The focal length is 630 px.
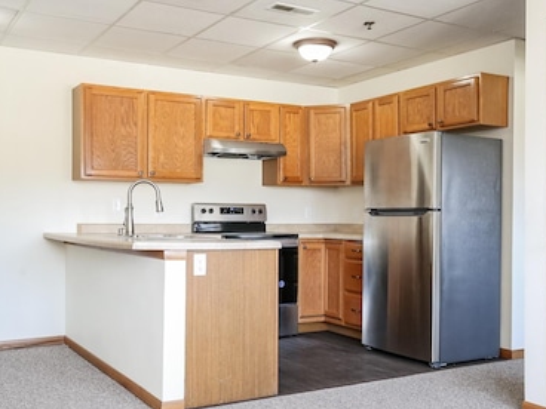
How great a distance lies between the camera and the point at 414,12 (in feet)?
14.1

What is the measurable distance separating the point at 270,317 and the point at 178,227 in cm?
228

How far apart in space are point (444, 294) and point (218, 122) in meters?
2.53

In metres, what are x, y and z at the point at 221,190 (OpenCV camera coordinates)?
(-0.50, -0.14, 6.15)

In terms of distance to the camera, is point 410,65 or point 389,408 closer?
point 389,408

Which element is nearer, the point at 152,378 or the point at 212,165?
the point at 152,378

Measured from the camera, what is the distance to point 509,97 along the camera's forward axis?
4945 millimetres

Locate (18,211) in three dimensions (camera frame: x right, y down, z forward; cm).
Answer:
(-209, 5, 513)

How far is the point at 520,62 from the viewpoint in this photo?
492 centimetres

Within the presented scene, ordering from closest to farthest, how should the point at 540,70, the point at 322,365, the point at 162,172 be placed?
the point at 540,70 < the point at 322,365 < the point at 162,172

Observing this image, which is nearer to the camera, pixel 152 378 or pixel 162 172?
pixel 152 378

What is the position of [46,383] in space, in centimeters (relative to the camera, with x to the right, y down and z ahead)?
(-146, 115, 402)

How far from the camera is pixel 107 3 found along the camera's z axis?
4.09m

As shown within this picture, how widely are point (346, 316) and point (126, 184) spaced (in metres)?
2.32

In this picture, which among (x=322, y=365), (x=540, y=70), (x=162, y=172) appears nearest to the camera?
(x=540, y=70)

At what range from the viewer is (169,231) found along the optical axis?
5.76m

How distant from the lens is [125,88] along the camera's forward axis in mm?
5390

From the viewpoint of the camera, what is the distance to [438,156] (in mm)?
4657

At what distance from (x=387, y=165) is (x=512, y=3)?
147 centimetres

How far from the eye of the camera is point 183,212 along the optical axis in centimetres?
590

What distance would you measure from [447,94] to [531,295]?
205 centimetres

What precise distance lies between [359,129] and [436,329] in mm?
2168

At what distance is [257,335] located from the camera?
3.72 metres
